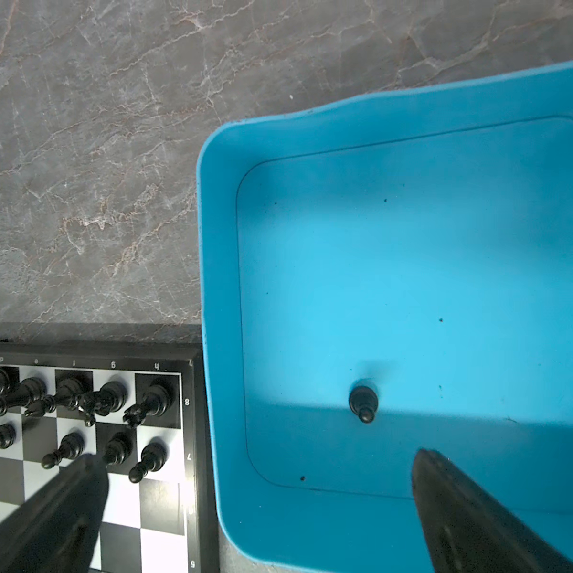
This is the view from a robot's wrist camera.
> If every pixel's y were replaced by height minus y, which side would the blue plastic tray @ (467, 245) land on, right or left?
right
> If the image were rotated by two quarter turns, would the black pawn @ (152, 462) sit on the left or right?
right
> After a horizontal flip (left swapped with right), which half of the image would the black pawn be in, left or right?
right
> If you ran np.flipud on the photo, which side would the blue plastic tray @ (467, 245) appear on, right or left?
right
